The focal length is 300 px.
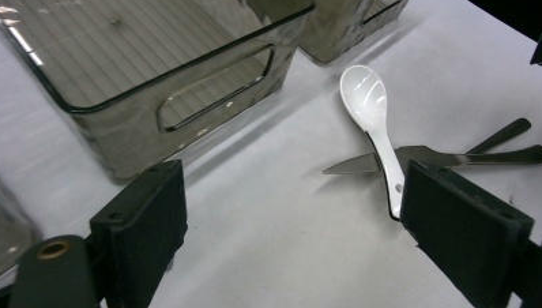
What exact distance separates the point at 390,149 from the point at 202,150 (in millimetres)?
134

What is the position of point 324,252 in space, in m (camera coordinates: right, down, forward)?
(0.034, 0.063, 0.187)

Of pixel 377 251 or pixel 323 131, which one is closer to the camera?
pixel 377 251

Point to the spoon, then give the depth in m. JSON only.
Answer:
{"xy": [373, 120], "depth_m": 0.237}

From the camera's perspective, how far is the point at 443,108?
279mm

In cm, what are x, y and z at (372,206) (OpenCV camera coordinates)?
(7.3, 3.8, 21.1)

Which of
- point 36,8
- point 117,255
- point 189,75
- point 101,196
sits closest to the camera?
point 117,255

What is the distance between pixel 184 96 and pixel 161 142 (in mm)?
60

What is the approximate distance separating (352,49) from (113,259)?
0.286m

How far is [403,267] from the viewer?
19.3 centimetres

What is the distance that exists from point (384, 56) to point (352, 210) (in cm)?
17.7

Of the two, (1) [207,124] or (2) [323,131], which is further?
(2) [323,131]

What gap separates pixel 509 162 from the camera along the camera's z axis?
24.6 centimetres

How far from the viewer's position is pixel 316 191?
208mm

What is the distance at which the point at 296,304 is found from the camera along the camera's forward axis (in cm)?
16.9

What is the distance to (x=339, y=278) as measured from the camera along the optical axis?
0.181m

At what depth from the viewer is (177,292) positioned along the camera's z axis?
0.159 meters

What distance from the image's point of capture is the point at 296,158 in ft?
0.713
